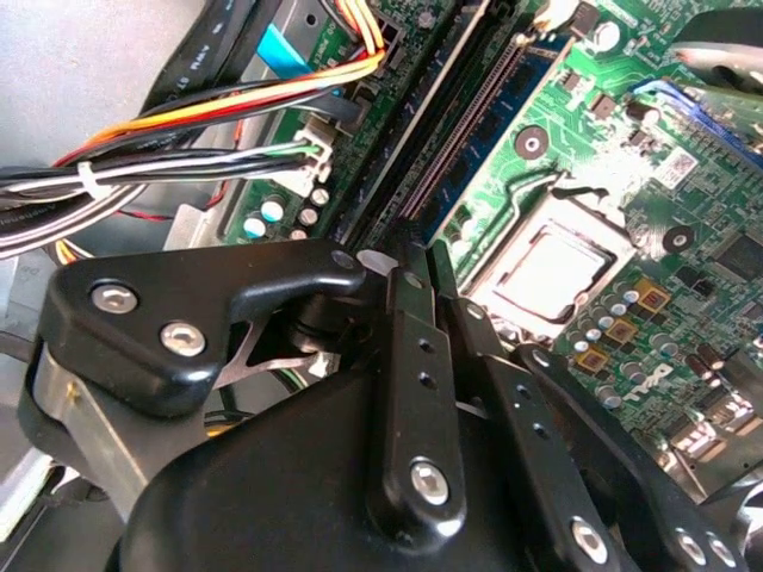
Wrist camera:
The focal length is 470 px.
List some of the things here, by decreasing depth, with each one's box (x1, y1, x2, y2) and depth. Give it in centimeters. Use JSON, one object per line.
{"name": "green motherboard", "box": [227, 0, 763, 444], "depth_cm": 19.8}
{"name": "blue cable", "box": [258, 24, 312, 80], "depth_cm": 11.5}
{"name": "white cable tie", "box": [77, 161, 112, 200], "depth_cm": 11.3}

